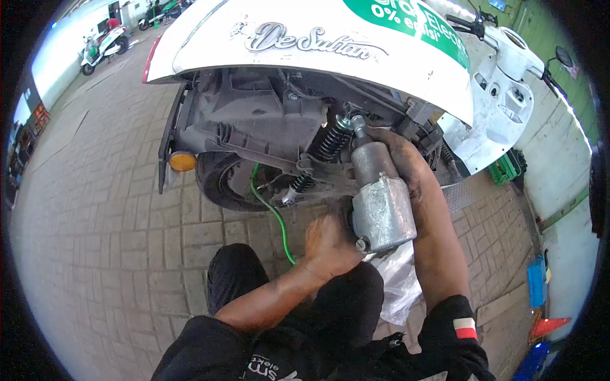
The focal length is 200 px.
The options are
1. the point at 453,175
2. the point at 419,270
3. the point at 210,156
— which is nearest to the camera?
the point at 419,270

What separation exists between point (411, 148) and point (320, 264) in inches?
7.88

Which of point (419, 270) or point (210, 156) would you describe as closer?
point (419, 270)

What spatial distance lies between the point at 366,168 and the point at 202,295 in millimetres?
820

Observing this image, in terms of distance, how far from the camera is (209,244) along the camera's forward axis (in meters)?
0.80

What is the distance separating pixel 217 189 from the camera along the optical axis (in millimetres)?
564

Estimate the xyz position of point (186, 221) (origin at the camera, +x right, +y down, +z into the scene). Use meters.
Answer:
(-0.574, 0.160, 0.801)

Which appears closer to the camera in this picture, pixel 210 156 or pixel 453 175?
pixel 210 156

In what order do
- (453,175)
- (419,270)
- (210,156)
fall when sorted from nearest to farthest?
(419,270)
(210,156)
(453,175)

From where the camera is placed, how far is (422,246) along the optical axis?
266mm

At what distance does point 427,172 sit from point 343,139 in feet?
0.56

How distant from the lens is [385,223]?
8.33 inches

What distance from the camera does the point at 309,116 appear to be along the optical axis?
1.021 feet

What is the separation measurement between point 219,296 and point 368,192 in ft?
1.69

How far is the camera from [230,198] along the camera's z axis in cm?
63.8

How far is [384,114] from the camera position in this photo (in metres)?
0.31

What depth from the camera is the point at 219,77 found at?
303 millimetres

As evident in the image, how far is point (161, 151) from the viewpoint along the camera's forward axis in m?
0.28

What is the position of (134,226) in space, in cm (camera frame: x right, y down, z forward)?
(-89.9, 19.9, 70.7)

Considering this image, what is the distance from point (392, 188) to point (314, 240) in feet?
0.43

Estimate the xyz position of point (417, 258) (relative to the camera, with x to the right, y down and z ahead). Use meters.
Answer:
(0.192, 0.122, 0.283)

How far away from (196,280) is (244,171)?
0.56 m
